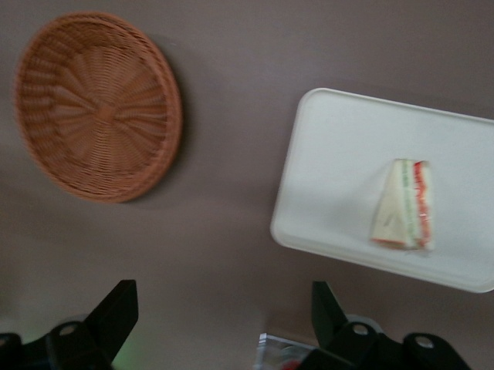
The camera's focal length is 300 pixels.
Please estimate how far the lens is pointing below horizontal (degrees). 75°
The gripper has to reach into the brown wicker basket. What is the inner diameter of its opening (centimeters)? 27.3 cm
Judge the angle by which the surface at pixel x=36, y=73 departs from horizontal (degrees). 57°
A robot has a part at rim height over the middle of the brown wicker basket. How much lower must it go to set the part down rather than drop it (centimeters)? 4.8 cm
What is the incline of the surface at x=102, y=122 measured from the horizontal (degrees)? 1°
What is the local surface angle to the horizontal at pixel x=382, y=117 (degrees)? 0°
